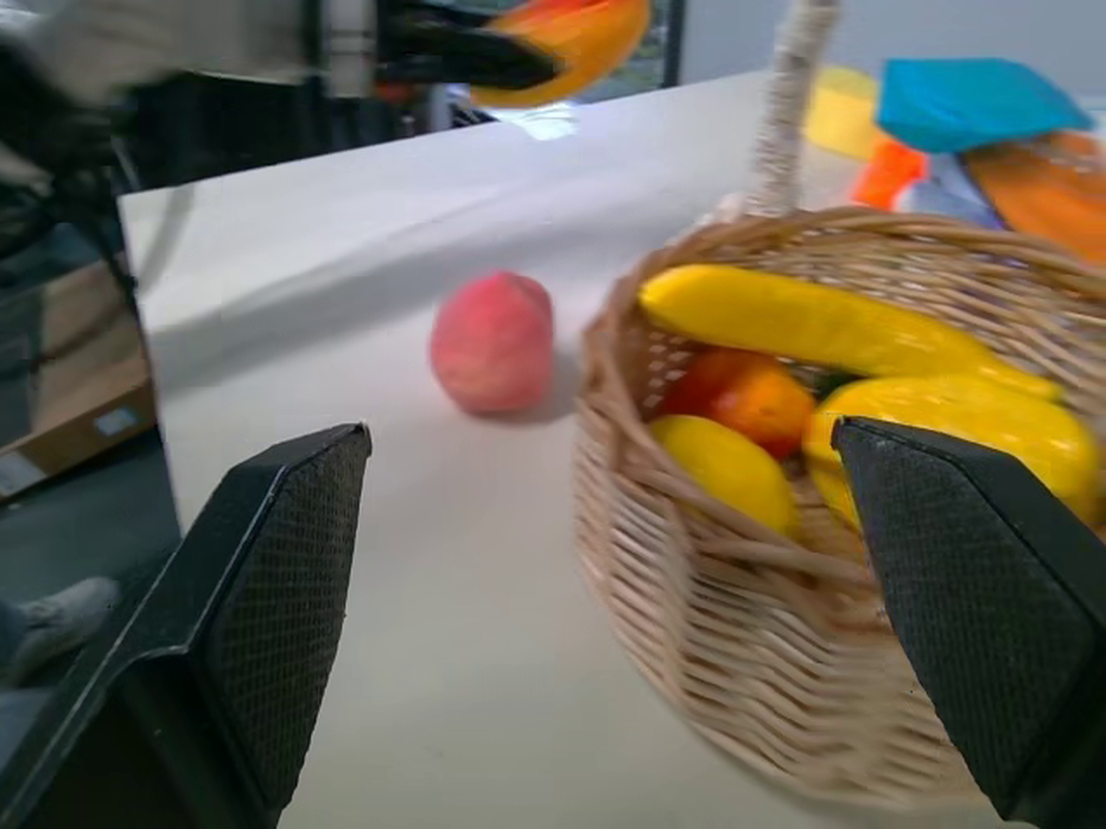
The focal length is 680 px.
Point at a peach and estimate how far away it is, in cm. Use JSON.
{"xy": [493, 329], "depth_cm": 31.9}
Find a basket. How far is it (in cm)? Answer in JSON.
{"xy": [762, 634], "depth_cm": 17.0}
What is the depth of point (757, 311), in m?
0.264
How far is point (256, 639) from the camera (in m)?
0.063
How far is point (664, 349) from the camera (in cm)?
27.4
